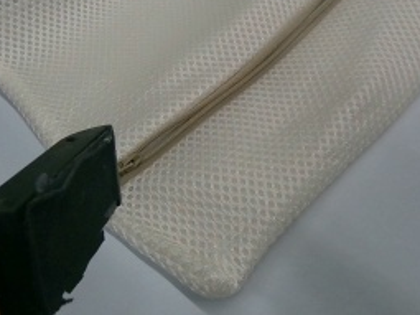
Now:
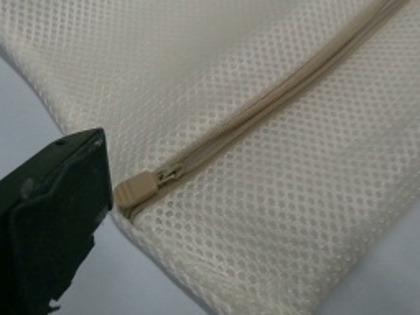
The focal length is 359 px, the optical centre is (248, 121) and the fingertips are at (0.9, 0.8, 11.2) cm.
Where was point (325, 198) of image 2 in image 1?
[263, 171]
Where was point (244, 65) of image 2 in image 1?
[194, 66]
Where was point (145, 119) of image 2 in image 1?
[109, 120]
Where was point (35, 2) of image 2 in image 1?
[11, 30]
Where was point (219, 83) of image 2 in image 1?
[173, 84]
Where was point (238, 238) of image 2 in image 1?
[188, 211]
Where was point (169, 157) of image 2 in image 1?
[129, 149]
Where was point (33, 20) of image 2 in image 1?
[10, 46]
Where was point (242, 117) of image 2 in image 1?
[193, 111]
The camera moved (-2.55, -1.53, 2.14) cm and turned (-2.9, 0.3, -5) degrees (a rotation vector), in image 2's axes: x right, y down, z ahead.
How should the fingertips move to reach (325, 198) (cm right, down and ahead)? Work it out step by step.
Same point in image 1: (263, 171)
Lens distortion: small
Without the rotation = (263, 171) rotated by (2.9, -0.3, 5) degrees = (257, 154)
Parallax in x = 257 - 325 = -68 px
Pixels from centre = 257 - 248 = 9 px
Depth = (focal length * move right - pixels from centre * move ahead) / parallax = (359 * (-2.55) - 9 * 2.14) / (-68) = (-915.45 - 19.26) / (-68) = -934.71 / (-68) = 13.7 cm
Right of the camera = (x - centre x) * depth / focal length = (325 - 248) * 13.7 / 359 = 2.9 cm
Down from the camera = (y - centre y) * depth / focal length = (198 - 121) * 13.7 / 359 = 2.9 cm
Offset = (right, down, depth) - fingertips = (2.9, 2.9, 13.7) - (0.9, 0.8, 11.2) = (2.0, 2.1, 2.5) cm
Would the fingertips close on that exact spot? no
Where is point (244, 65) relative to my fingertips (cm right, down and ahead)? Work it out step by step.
Same point in image 1: (194, 66)
Lens distortion: small
Without the rotation = (194, 66) rotated by (2.9, -0.3, 5) degrees = (197, 43)
Parallax in x = 197 - 244 = -47 px
Pixels from centre = 197 - 248 = -51 px
Depth = (focal length * move right - pixels from centre * move ahead) / parallax = (359 * (-2.55) - (-51) * 2.14) / (-47) = (-915.45 - (-109.14)) / (-47) = -806.31 / (-47) = 17.2 cm
Right of the camera = (x - centre x) * depth / focal length = (244 - 248) * 17.2 / 359 = -0.2 cm
Down from the camera = (y - centre y) * depth / focal length = (65 - 121) * 17.2 / 359 = -2.7 cm
Offset = (right, down, depth) - fingertips = (-0.2, -2.7, 17.2) - (0.9, 0.8, 11.2) = (-1.1, -3.5, 6.0) cm
Would the fingertips close on that exact spot? no
